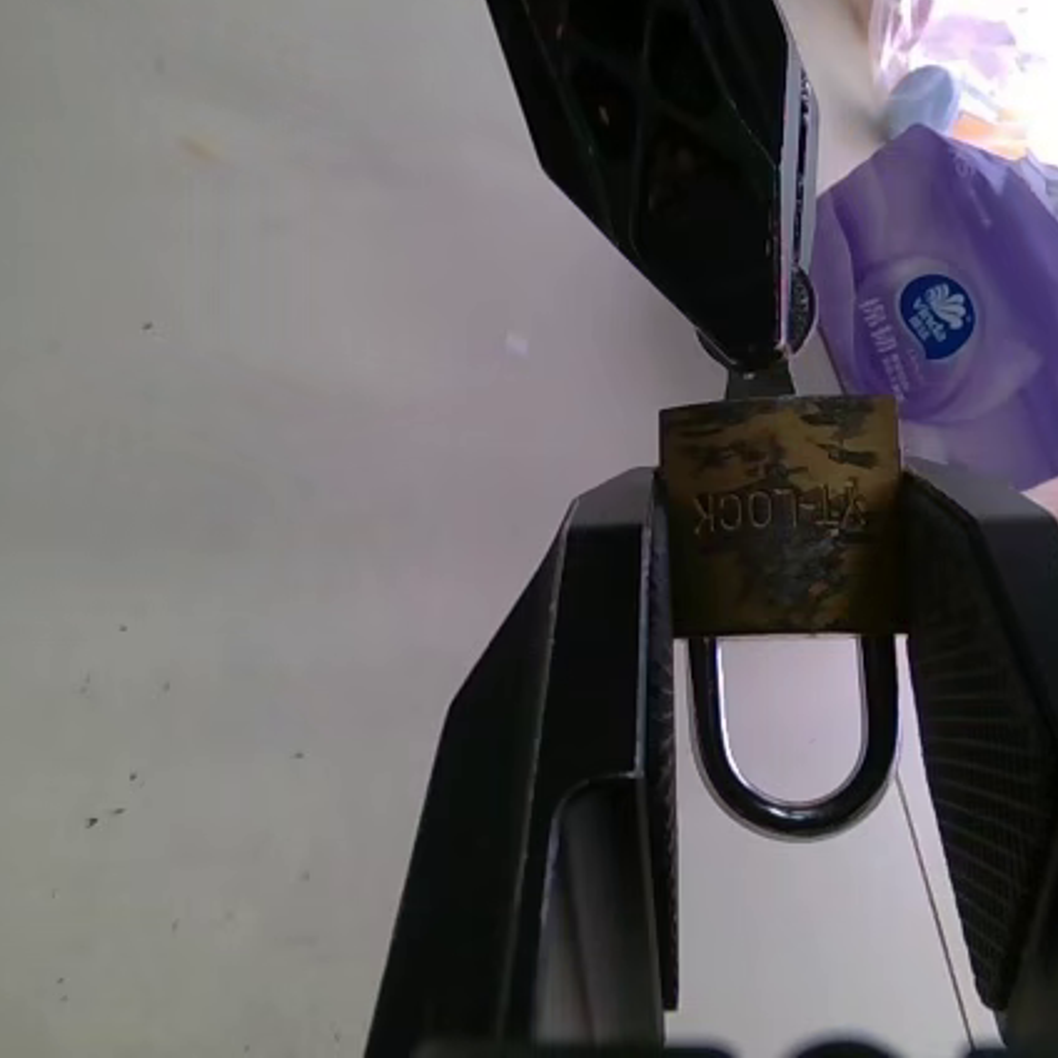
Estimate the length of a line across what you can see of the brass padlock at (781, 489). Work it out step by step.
Actual span ≈ 2.3 cm
Endpoints: (781, 400), (781, 632)
Span in pixels = 632 − 400 = 232 px
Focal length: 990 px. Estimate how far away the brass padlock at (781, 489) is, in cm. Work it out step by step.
Distance = focal length × actual span / span in pixels = 990 × 2.3 / 232 = 9.8 cm
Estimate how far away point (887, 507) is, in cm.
9.5
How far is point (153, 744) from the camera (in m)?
0.149
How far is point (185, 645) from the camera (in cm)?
15.8
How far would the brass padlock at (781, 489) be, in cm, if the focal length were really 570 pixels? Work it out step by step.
Distance = focal length × actual span / span in pixels = 570 × 2.3 / 232 = 5.7 cm
